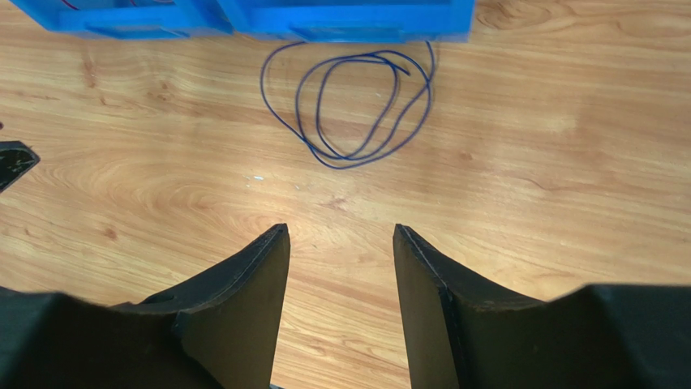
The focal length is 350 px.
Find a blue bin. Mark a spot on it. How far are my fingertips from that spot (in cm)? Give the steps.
Where the fingertips would meet: at (339, 233), depth ≈ 14.9 cm
Blue bin: at (313, 20), depth ≈ 22.0 cm
Forward = object depth - fingertip depth = 22.0 - 14.9 = 7.1 cm
Right of the fingertips ≈ -1.7 cm
Down from the fingertips ≈ -12.6 cm
Distance = sqrt(forward^2 + right^2 + down^2) = sqrt(7.1^2 + (-1.7)^2 + (-12.6)^2) = 14.6 cm
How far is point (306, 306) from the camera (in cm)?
32.7
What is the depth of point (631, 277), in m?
0.25
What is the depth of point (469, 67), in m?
0.25
